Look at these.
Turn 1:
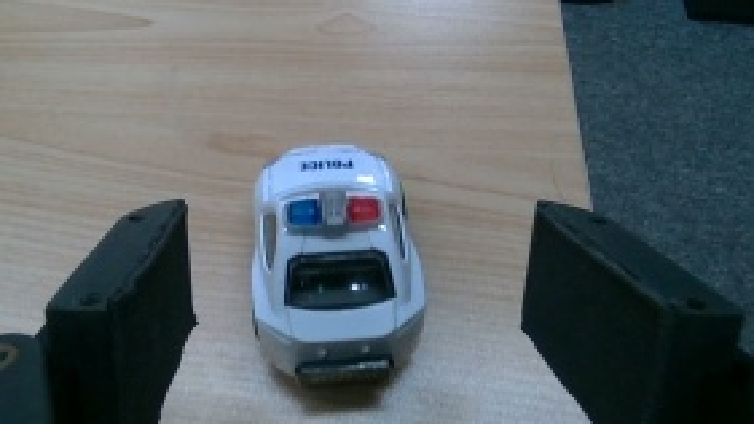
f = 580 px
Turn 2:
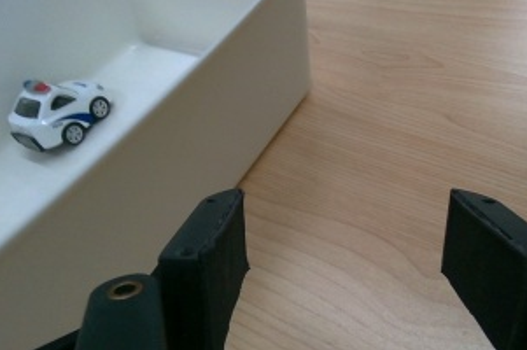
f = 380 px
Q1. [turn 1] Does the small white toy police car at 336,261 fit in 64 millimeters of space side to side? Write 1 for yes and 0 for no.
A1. 1

